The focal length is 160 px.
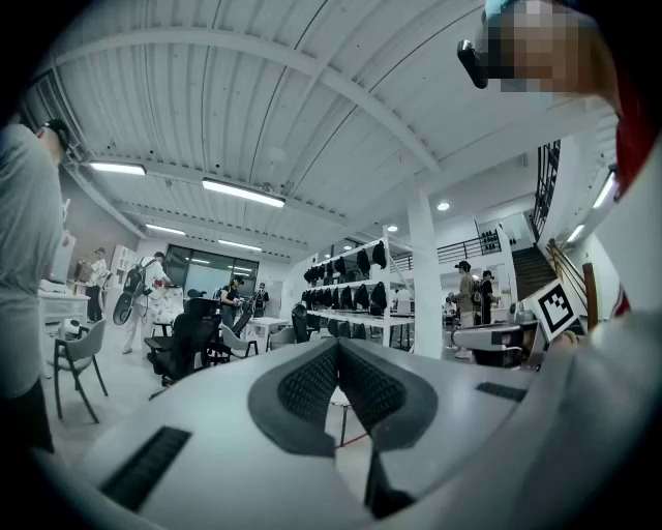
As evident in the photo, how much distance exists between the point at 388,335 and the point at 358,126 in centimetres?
212.1

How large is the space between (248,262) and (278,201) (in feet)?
10.945

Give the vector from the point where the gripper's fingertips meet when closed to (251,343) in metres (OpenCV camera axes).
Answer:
(-1.028, 0.953, 1.576)

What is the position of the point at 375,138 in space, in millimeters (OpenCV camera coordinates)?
(472, -1393, 1441)

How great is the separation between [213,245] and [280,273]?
7.717 feet

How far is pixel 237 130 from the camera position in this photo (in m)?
1.297

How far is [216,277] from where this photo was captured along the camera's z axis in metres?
4.097

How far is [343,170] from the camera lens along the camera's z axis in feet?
6.407

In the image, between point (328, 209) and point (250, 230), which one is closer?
point (328, 209)

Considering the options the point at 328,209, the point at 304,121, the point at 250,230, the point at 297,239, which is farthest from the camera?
the point at 297,239

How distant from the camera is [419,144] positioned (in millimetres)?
1245

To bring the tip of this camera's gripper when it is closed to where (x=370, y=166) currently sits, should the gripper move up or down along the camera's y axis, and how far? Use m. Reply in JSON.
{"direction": "up", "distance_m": 1.336}

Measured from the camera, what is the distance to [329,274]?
236.0 cm

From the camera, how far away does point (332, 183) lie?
7.268 ft

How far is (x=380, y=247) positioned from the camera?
1538 mm

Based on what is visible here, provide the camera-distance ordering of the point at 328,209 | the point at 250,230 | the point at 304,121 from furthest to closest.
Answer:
the point at 250,230, the point at 328,209, the point at 304,121

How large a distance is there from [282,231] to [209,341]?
317.7cm

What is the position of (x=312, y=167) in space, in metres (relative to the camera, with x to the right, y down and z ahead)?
(-0.282, -1.295, 1.911)

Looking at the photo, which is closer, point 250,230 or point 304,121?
point 304,121

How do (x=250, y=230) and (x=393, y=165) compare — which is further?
(x=250, y=230)

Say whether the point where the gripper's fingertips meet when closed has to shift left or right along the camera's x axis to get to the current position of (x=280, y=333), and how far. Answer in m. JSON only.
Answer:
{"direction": "left", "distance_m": 0.803}

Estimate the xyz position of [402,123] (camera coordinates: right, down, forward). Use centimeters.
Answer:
(65.9, -132.6, 111.9)

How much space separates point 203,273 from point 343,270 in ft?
14.635

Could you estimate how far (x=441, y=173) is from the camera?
1500 millimetres

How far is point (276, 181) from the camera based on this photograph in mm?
2174

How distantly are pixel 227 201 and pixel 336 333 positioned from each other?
10.166 feet

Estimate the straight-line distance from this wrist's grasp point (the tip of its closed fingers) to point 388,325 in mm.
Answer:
1409
